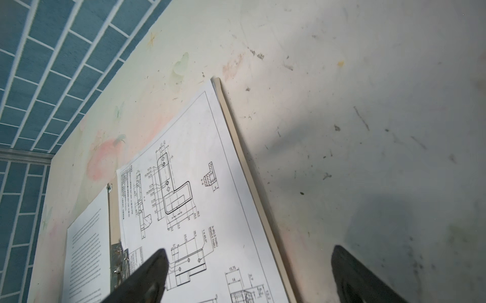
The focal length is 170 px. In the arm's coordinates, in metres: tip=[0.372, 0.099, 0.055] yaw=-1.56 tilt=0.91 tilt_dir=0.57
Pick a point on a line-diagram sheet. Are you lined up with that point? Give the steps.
Line-diagram sheet: pixel (197, 183)
Going straight down, the gripper lands at: (276, 241)
Error right in the image ≈ -0.088 m
Error up in the image ≈ 0.046 m
Image right, in the arm's axes = (cos(yaw), sin(yaw)) = (cos(-1.56), sin(-1.56)) = (0.011, -1.000)
Image up, in the arm's axes = (-sin(yaw), cos(yaw)) = (1.000, 0.011)
Move = error right * image right + error up * image up = -0.088 * (0.011, -1.000) + 0.046 * (1.000, 0.011) = (0.045, 0.089) m
Target = tip + move = (0.372, 0.099) + (0.045, 0.089) = (0.417, 0.188) m
Length of the move = sqrt(0.045^2 + 0.089^2) = 0.100 m
Lined up (within 0.02 m)? 0.100 >= 0.02, so no
